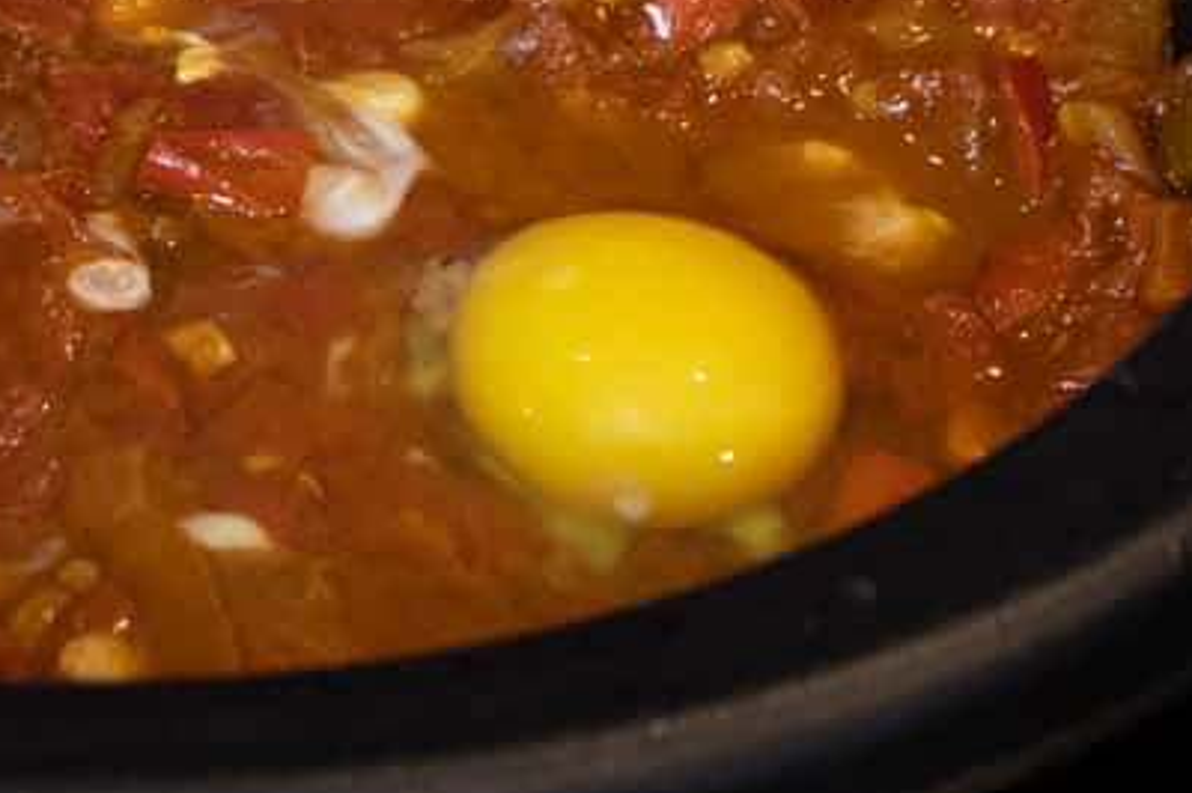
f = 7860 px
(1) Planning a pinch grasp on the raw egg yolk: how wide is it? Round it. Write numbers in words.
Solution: Three centimetres
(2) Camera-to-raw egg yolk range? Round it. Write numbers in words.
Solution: Sixty-eight centimetres
